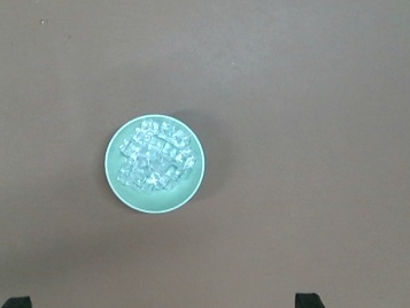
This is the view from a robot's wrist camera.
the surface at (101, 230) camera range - 25.9 inches
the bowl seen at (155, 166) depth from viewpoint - 24.6 inches
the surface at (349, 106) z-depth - 25.9 inches
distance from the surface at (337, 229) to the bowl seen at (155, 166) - 11.5 inches
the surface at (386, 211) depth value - 26.8 inches
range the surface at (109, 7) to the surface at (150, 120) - 6.8 inches
